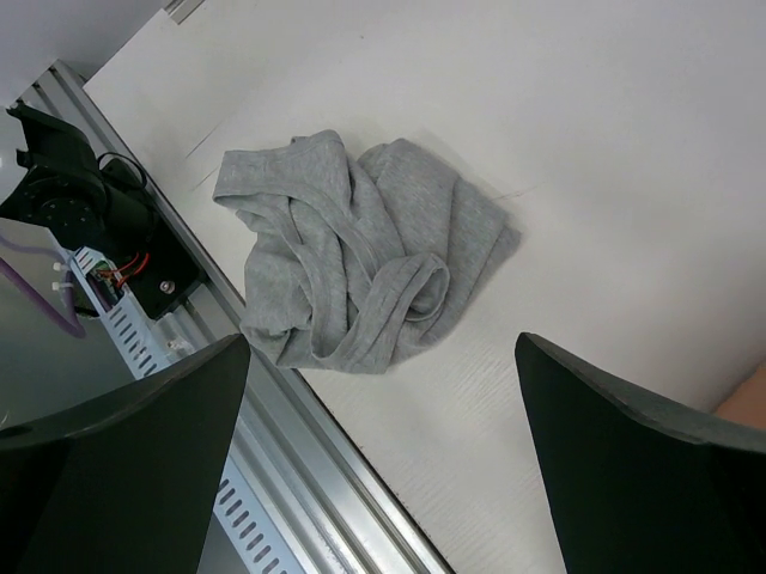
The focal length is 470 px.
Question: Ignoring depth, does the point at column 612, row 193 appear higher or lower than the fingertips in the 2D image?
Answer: higher

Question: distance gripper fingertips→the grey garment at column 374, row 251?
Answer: 21.2 centimeters

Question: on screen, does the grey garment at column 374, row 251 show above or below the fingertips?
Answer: above

